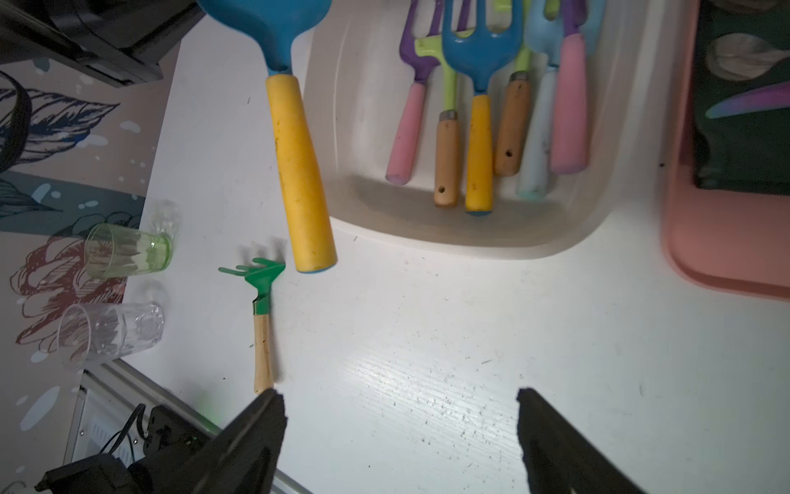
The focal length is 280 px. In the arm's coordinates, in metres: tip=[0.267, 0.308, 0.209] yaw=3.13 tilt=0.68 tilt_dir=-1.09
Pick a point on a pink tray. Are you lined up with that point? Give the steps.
Pink tray: at (712, 235)
Spot straight below the gripper: (467, 324)
Gap right in the picture ≈ 0.190 m
Gap up in the picture ≈ 0.074 m
Picture right, in the arm's axes = (cos(yaw), sin(yaw)) = (cos(3.13), sin(3.13)) = (-1.000, 0.012)
Picture up, in the arm's axes = (-sin(yaw), cos(yaw)) = (-0.012, -1.000)
Move = gap right · picture right + gap up · picture up = 0.190 · (-1.000, 0.012) + 0.074 · (-0.012, -1.000) = (-0.191, -0.072) m
Goal = tip + move = (0.267, 0.308) + (-0.191, -0.072) = (0.076, 0.236) m
Length of the move = √((-0.191)² + (-0.072)²) = 0.204 m
Lined up (within 0.02 m)? 0.204 ≥ 0.02, so no
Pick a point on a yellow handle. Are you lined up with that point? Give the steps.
Yellow handle: at (311, 239)
Spot straight below the gripper: (467, 324)
Gap right in the picture ≈ -0.056 m
Gap up in the picture ≈ 0.057 m
Picture right, in the arm's axes = (cos(yaw), sin(yaw)) = (cos(3.13), sin(3.13)) = (-1.000, 0.012)
Picture up, in the arm's axes = (-sin(yaw), cos(yaw)) = (-0.012, -1.000)
Move = gap right · picture right + gap up · picture up = -0.056 · (-1.000, 0.012) + 0.057 · (-0.012, -1.000) = (0.055, -0.058) m
Goal = tip + move = (0.267, 0.308) + (0.055, -0.058) = (0.322, 0.250) m
Length of the move = √(0.055² + (-0.058)²) = 0.080 m
Lined up (within 0.02 m)? 0.080 ≥ 0.02, so no
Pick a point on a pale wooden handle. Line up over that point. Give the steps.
Pale wooden handle: at (448, 146)
Spot straight below the gripper: (467, 324)
Gap right in the picture ≈ -0.010 m
Gap up in the picture ≈ 0.162 m
Picture right, in the arm's axes = (cos(yaw), sin(yaw)) = (cos(3.13), sin(3.13)) = (-1.000, 0.012)
Picture up, in the arm's axes = (-sin(yaw), cos(yaw)) = (-0.012, -1.000)
Move = gap right · picture right + gap up · picture up = -0.010 · (-1.000, 0.012) + 0.162 · (-0.012, -1.000) = (0.008, -0.162) m
Goal = tip + move = (0.267, 0.308) + (0.008, -0.162) = (0.275, 0.146) m
Length of the move = √(0.008² + (-0.162)²) = 0.162 m
Already lined up (within 0.02 m)? 0.162 ≥ 0.02, so no
